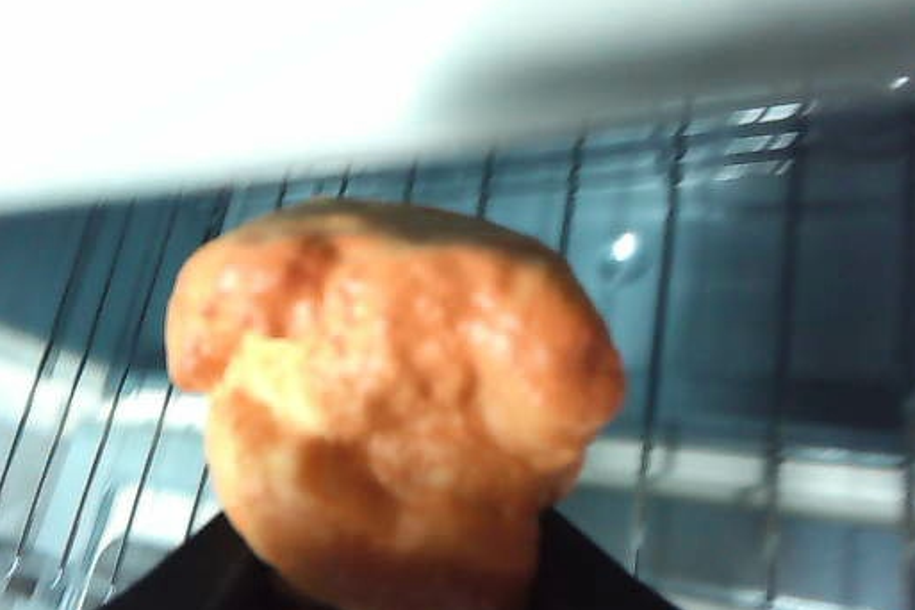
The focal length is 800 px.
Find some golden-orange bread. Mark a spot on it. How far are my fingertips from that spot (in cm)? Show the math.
Where the fingertips would meet: at (388, 483), depth ≈ 12.3 cm
Golden-orange bread: at (409, 364), depth ≈ 7.7 cm
Ahead = object depth - fingertip depth = 7.7 - 12.3 = -4.6 cm
Right of the fingertips ≈ 0.2 cm
Down from the fingertips ≈ -2.2 cm
Total distance = √(ahead² + right² + down²) = √((-4.6)² + 0.2² + (-2.2)²) = 5.1 cm
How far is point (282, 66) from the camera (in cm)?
7.4
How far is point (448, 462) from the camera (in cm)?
7.8
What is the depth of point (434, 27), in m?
0.066
